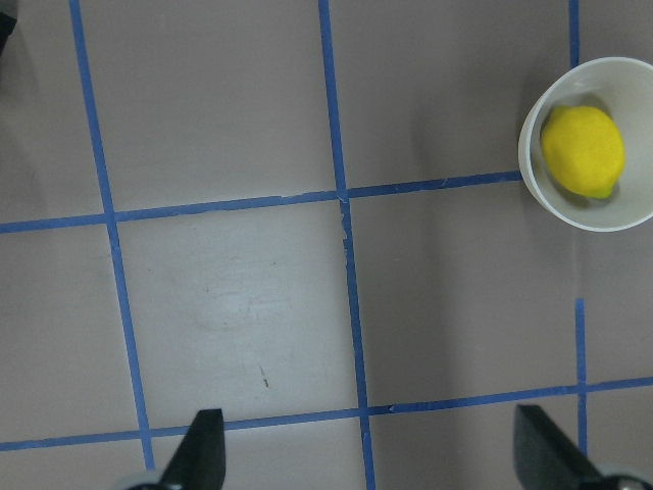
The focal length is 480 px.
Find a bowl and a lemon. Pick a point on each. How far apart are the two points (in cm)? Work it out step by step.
Bowl: pixel (536, 188), depth: about 44.5 cm
Lemon: pixel (582, 152), depth: about 45.4 cm
Gap in the image plane: about 6.0 cm
Depth gap = 45.4 - 44.5 = 0.9 cm
Distance = sqrt(gap in the image plane^2 + depth gap^2) = sqrt(6.0^2 + 0.9^2) = 6.1 cm
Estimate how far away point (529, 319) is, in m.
0.521
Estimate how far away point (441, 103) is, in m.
0.473
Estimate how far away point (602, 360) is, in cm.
53.1
